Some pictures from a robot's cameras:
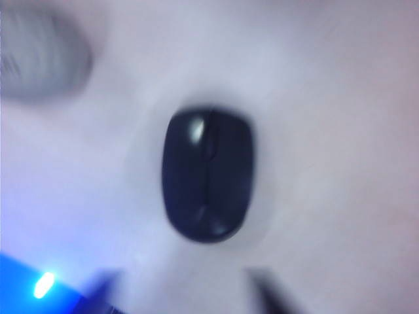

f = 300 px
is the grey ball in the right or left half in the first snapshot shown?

left

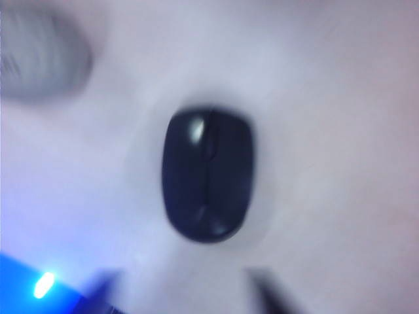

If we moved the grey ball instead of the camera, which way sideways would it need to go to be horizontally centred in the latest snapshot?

right

